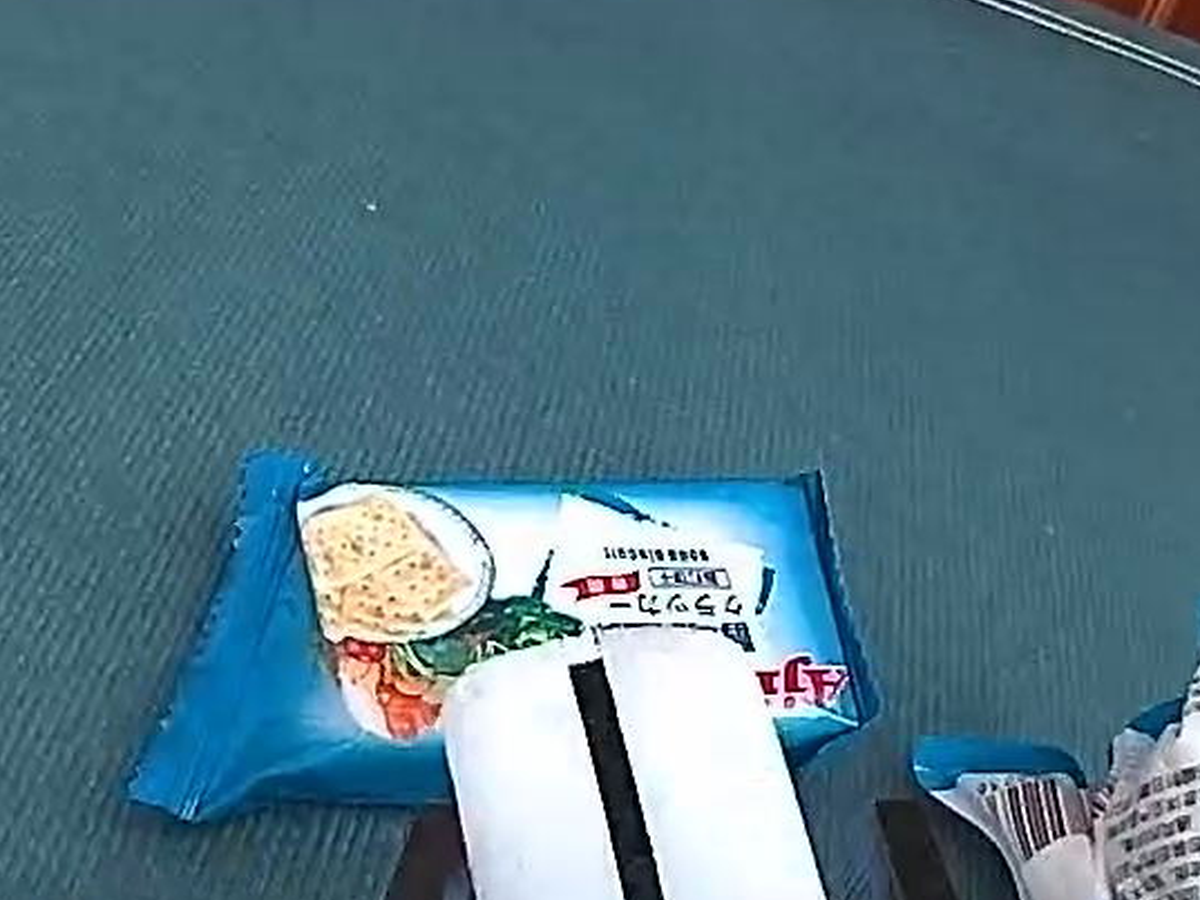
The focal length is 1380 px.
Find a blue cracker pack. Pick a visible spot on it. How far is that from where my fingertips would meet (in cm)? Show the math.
Where the fingertips would meet: pixel (683, 841), depth ≈ 13.1 cm
Blue cracker pack: pixel (358, 590), depth ≈ 18.2 cm
Forward = object depth - fingertip depth = 18.2 - 13.1 = 5.1 cm
Right of the fingertips ≈ -4.4 cm
Down from the fingertips ≈ -2.0 cm
Straight-line distance = sqrt(forward^2 + right^2 + down^2) = sqrt(5.1^2 + (-4.4)^2 + (-2.0)^2) = 7.0 cm
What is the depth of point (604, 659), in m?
0.13
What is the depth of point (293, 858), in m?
0.18
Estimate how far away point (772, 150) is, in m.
0.34
